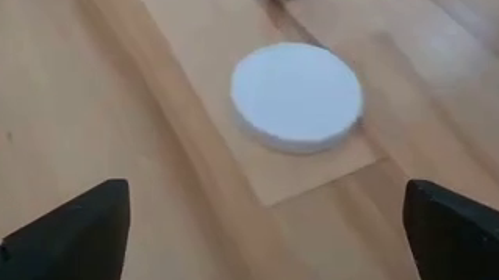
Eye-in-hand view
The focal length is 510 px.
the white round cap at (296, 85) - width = 45 mm
